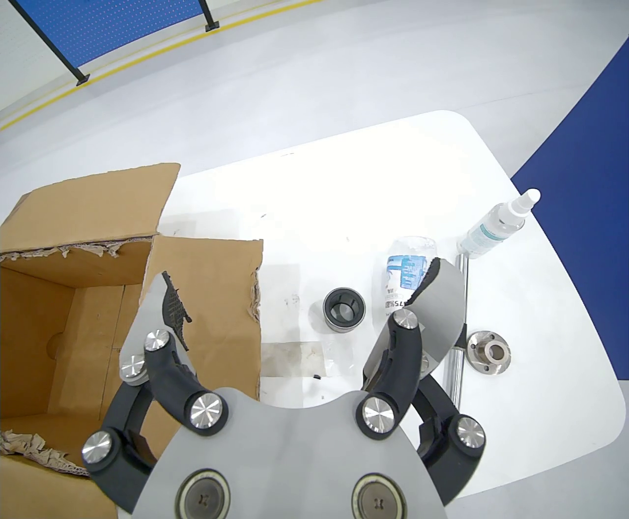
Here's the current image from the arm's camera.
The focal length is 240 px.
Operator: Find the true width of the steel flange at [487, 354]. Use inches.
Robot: 2.1 inches
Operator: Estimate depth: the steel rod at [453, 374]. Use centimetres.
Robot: 30.0 centimetres
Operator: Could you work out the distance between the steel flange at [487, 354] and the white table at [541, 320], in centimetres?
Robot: 11.3 centimetres
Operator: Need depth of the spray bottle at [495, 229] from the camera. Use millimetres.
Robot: 286 millimetres
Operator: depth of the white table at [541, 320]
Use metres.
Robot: 0.313 metres
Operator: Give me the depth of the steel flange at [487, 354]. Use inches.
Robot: 11.5 inches
